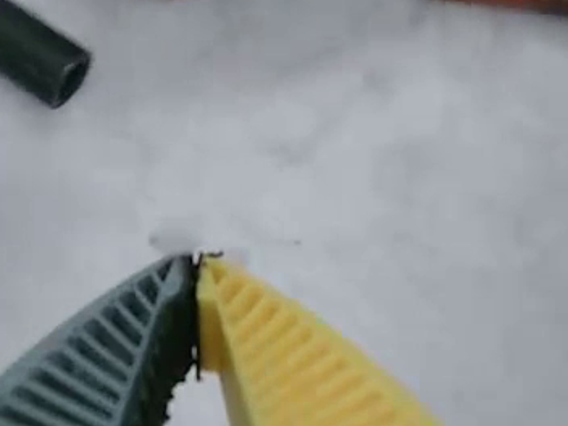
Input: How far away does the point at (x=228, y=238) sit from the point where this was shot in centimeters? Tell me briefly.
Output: The depth of the point at (x=228, y=238) is 21.2 centimeters.
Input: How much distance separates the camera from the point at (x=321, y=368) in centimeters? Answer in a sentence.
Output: The picture puts the point at (x=321, y=368) at a depth of 10.5 centimeters.
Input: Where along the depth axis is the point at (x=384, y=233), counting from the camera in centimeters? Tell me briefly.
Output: The point at (x=384, y=233) is at a depth of 20.9 centimeters.
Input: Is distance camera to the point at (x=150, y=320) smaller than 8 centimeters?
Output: no
